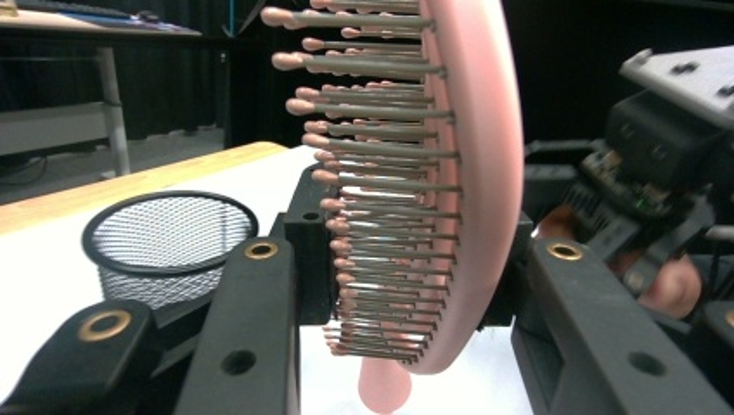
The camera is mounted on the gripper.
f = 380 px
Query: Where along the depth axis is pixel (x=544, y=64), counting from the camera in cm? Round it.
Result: Looking through the camera, pixel (x=544, y=64) is about 99 cm away.
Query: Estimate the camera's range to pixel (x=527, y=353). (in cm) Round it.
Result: Measured from the camera, pixel (x=527, y=353) is 8 cm away.
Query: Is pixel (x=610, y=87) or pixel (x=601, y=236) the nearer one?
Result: The nearer to the camera, of pixel (x=610, y=87) and pixel (x=601, y=236), is pixel (x=601, y=236).
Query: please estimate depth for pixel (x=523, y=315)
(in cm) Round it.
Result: The z-distance from the camera to pixel (x=523, y=315) is 8 cm.
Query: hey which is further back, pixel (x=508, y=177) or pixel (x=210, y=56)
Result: Checking pixel (x=508, y=177) against pixel (x=210, y=56), the farther from the camera turns out to be pixel (x=210, y=56).
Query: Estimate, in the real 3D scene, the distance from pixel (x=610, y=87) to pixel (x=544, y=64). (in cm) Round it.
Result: A straight line from pixel (x=610, y=87) to pixel (x=544, y=64) would be 17 cm long.
